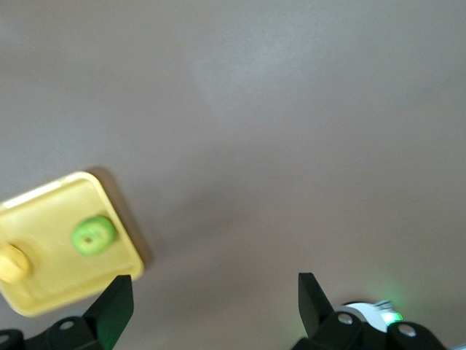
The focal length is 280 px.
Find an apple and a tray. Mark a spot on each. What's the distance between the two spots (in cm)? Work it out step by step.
Apple: at (93, 235), depth: about 56.7 cm
Tray: at (52, 292), depth: about 67.6 cm
Difference in the image plane: about 22.5 cm
Depth difference = 67.6 - 56.7 = 10.9 cm
Straight-line distance = sqrt(difference in the image plane^2 + depth difference^2) = sqrt(22.5^2 + 10.9^2) = 25.0 cm
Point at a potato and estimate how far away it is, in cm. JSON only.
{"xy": [12, 264], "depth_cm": 61.2}
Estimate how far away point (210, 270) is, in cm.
66.1
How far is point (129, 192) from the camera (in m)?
0.615
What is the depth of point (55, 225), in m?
0.633
